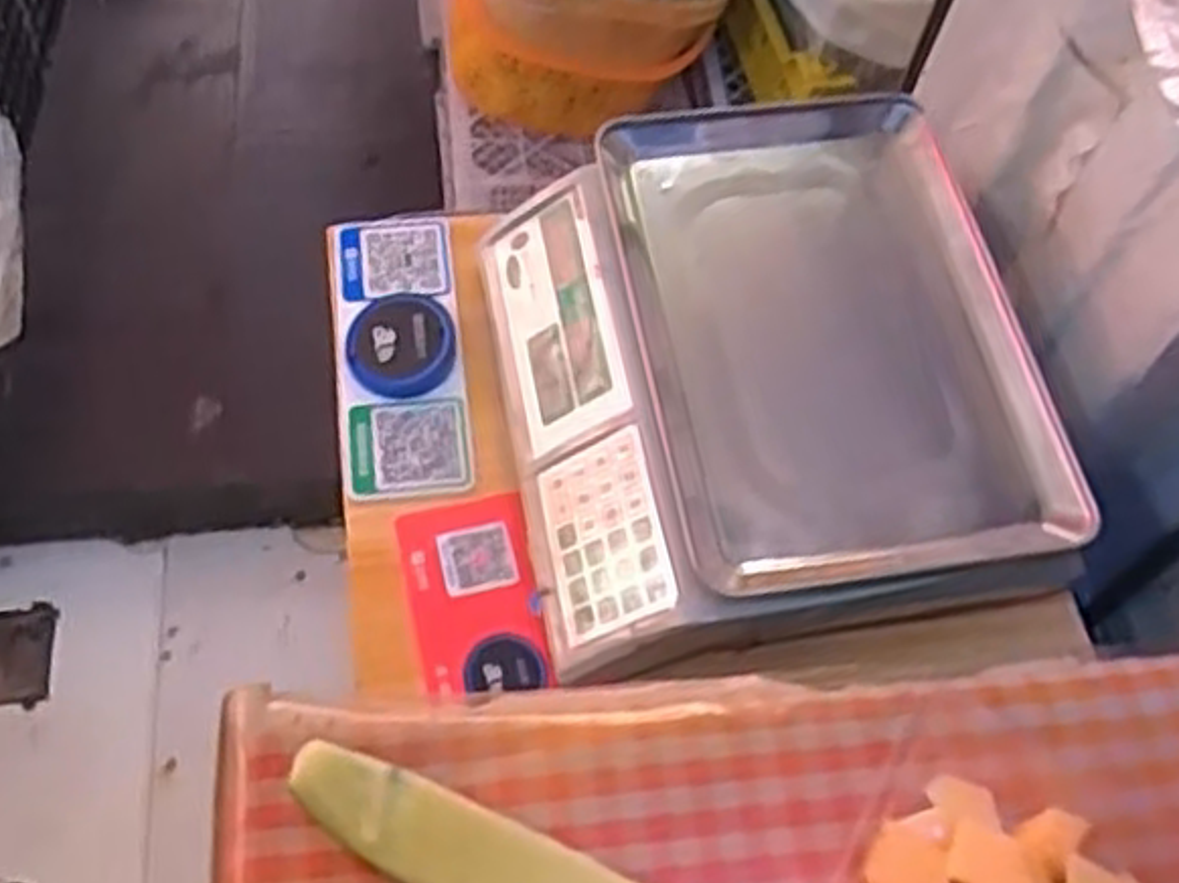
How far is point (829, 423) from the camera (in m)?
0.77
